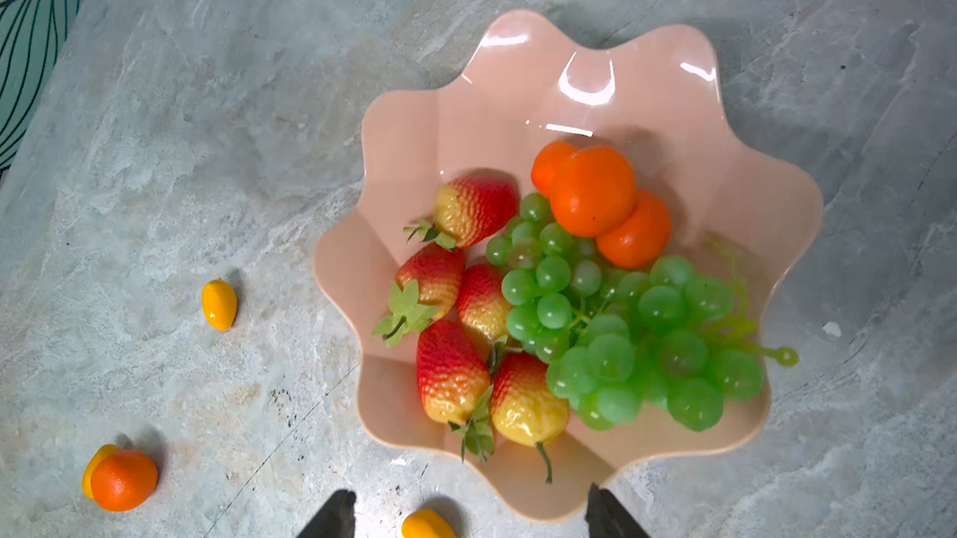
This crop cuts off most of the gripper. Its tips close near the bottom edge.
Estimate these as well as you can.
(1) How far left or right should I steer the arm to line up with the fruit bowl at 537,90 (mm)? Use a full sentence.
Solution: The sideways correction needed to align the end effector with the fruit bowl at 537,90 is 46 mm right.
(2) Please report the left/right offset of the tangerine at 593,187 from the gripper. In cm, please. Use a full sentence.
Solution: To be in line with the tangerine at 593,187, the fingertips should slide 6.4 cm right.
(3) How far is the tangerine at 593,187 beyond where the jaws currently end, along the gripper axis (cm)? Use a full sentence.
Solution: Looking down the gripper's axis, the fingertips are behind the tangerine at 593,187 by 13.0 cm.
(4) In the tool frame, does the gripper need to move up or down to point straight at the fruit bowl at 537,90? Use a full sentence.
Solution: In the tool frame, the vertical direction toward the fruit bowl at 537,90 is up.
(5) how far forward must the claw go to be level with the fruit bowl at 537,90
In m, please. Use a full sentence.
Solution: Along the gripper's pointing direction, the fruit bowl at 537,90 lies ahead of the fingertips by 0.211 m.
